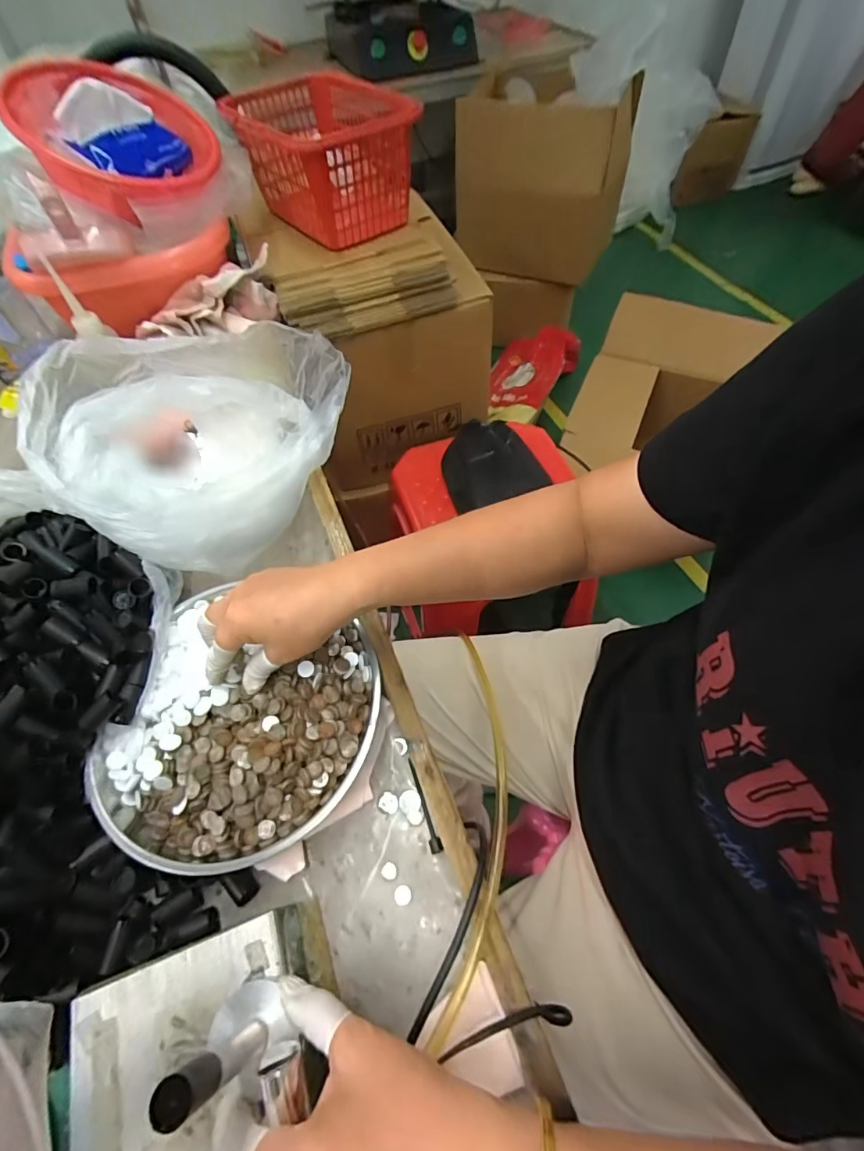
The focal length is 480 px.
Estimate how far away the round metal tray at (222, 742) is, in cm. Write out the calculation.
Edges: (353, 622), (199, 876)
Physical size ≈ 24.0 cm
Size in the image = sqrt((353 - 199)^2 + (876 - 622)^2) = 297 px
Depth = focal length * physical size / size in the image = 480 * 24.0 / 297 = 38.8 cm
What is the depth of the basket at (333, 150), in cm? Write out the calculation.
Edges: (219, 109), (422, 109)
Physical size ≈ 30.4 cm
Size in the image = 422 - 219 = 203 px
Depth = focal length * physical size / size in the image = 480 * 30.4 / 203 = 71.9 cm
